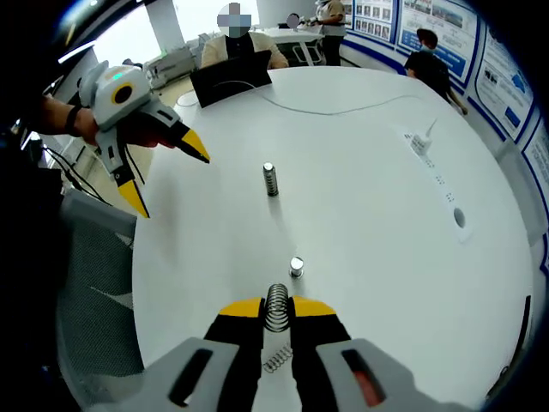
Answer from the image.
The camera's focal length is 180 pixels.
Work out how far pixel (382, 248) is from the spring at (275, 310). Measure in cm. 18.0 cm
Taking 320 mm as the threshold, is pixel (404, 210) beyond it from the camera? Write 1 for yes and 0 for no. 0
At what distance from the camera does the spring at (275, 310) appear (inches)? 3.9 in
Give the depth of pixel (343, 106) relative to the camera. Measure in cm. 36.4 cm
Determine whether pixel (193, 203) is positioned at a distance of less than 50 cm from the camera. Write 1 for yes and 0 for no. 1
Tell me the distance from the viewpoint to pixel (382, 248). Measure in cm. 21.0 cm
